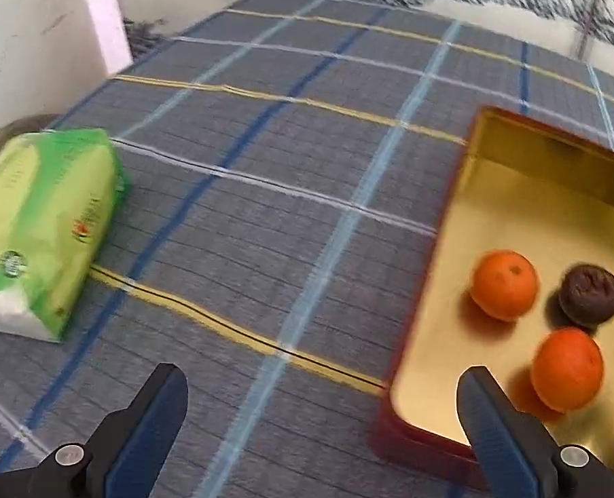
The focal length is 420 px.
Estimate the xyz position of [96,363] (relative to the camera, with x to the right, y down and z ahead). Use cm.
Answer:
(-11.4, 6.1, 19.9)

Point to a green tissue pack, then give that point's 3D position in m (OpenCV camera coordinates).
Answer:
(30,233), at (-0.153, -0.010, 0.194)

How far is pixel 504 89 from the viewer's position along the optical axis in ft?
1.26

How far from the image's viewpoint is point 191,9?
76.1 centimetres

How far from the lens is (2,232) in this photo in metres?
0.19

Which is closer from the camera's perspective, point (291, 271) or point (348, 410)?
point (348, 410)

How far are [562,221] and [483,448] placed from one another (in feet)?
0.78

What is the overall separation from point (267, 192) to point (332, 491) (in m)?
0.19

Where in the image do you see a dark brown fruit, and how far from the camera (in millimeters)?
(589,295), 195 millimeters

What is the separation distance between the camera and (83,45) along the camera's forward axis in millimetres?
837

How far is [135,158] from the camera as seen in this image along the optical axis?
12.22 inches

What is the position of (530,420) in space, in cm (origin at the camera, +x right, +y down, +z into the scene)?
(5.0, 3.8, 7.7)

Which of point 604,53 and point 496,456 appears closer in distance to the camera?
point 496,456

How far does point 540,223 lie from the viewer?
25.9cm

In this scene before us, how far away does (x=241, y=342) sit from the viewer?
0.21 meters

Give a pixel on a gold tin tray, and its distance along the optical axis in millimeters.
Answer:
(577, 168), 262 millimeters

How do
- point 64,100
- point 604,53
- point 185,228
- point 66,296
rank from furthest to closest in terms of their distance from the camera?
point 64,100 → point 604,53 → point 185,228 → point 66,296

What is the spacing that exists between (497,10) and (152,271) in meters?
0.67

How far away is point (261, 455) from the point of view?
172 mm

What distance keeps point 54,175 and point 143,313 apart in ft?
0.33
